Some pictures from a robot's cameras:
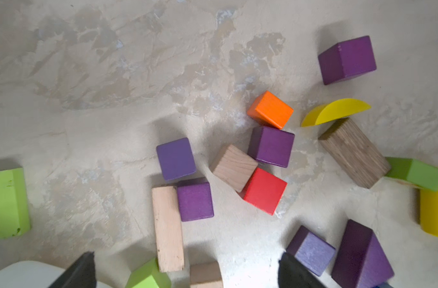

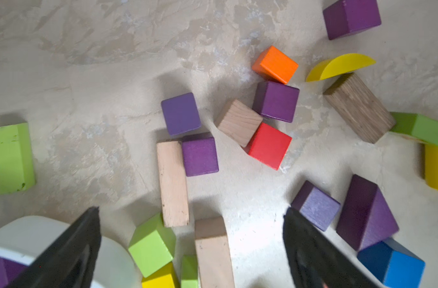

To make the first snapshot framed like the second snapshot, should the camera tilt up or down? Down
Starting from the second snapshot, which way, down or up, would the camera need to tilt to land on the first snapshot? Up
